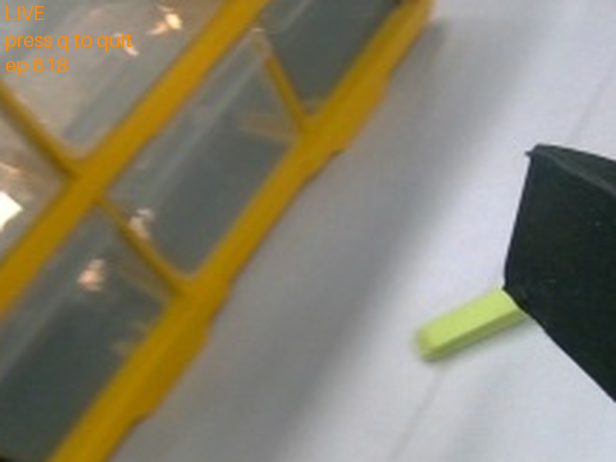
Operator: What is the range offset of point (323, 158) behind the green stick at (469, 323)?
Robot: approximately 3.8 inches
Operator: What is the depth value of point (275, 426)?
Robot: approximately 11.3 inches
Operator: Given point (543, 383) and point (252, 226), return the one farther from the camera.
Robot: point (252, 226)
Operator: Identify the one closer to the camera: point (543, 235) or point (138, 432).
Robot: point (543, 235)
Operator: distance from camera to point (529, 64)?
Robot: approximately 14.9 inches
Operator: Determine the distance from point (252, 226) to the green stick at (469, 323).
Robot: approximately 5.0 inches
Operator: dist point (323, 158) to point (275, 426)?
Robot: approximately 6.3 inches
